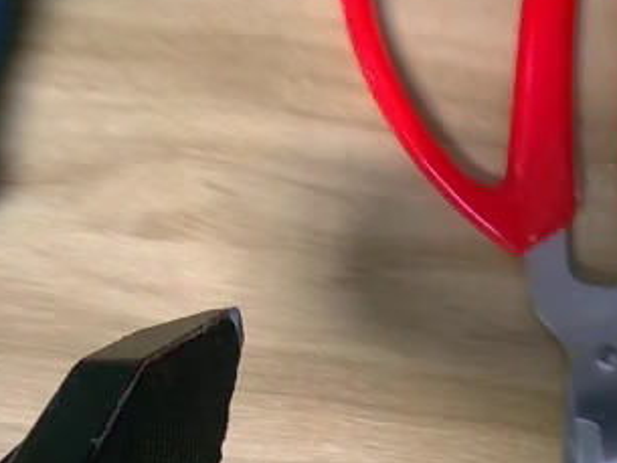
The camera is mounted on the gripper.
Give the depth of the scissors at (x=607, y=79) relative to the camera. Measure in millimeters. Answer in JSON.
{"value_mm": 139}
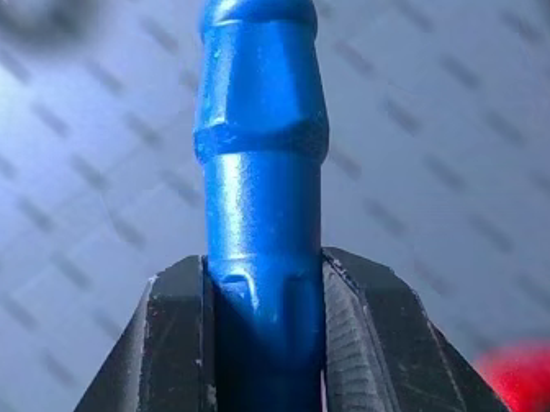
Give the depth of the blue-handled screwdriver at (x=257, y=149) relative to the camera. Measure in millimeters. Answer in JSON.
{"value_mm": 96}
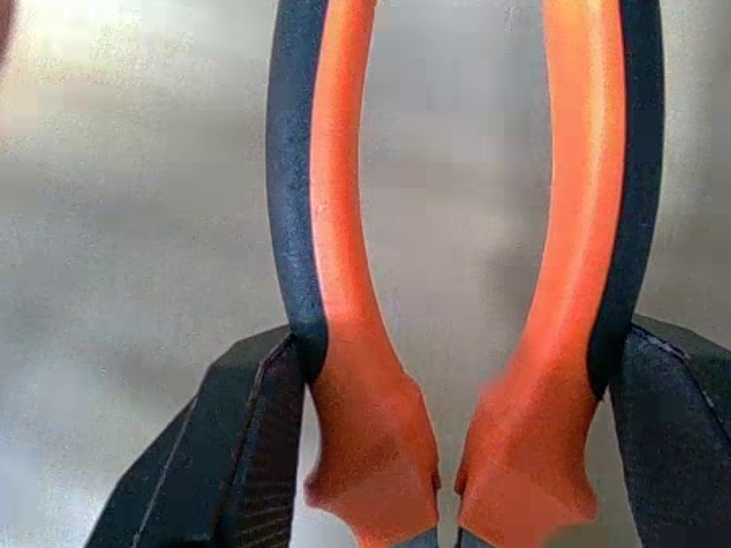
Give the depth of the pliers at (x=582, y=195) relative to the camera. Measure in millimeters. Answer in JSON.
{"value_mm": 80}
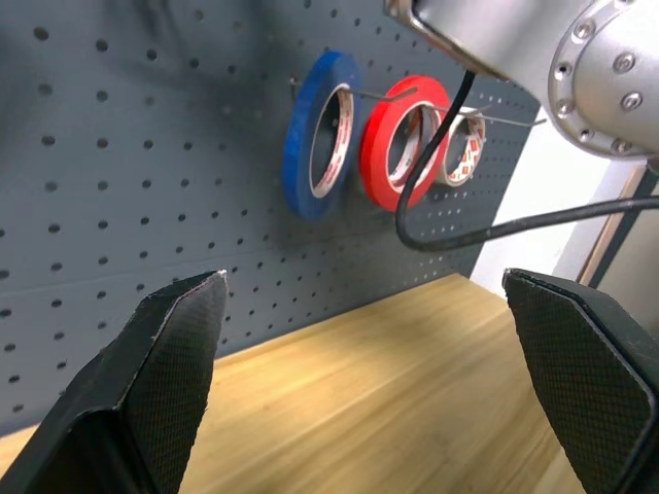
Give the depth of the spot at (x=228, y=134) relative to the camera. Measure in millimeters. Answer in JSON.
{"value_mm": 275}
